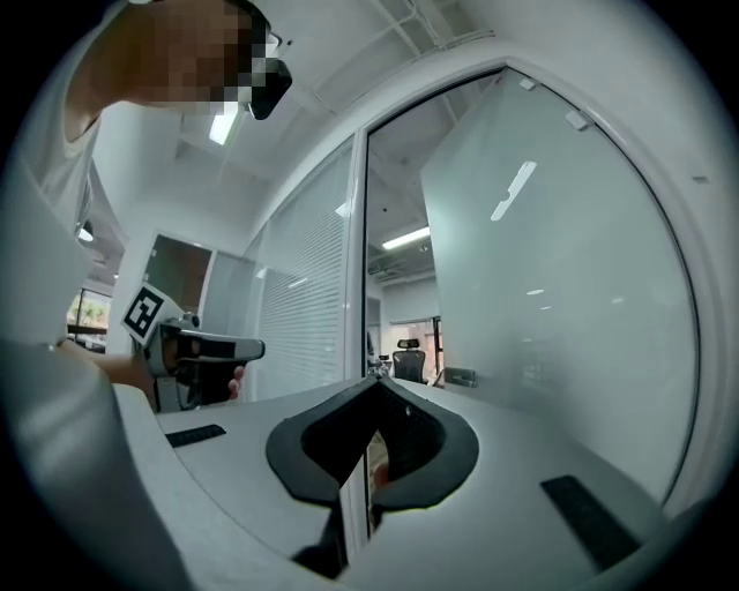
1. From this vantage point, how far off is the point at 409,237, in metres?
2.81 m
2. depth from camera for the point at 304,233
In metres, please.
0.89 m
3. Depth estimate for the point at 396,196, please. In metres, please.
2.56 m
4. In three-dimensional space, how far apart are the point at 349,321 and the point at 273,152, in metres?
2.77 m
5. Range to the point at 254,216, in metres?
2.17 m
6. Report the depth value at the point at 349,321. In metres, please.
0.54 m
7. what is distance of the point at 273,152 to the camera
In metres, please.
1.85 m
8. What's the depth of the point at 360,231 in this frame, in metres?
0.60 m
